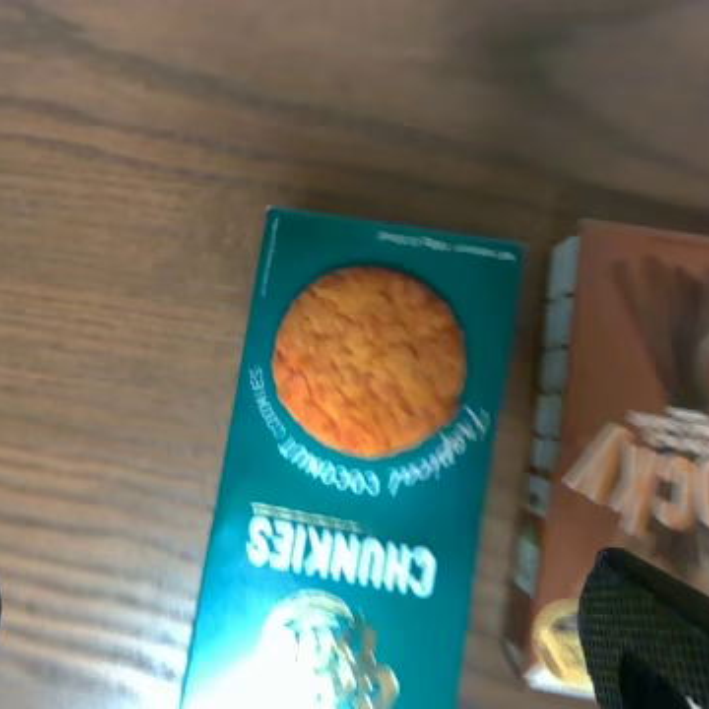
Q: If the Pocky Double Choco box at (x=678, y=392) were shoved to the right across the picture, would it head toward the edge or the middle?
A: The edge.
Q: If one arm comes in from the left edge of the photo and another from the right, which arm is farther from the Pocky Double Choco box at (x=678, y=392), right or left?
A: Left.
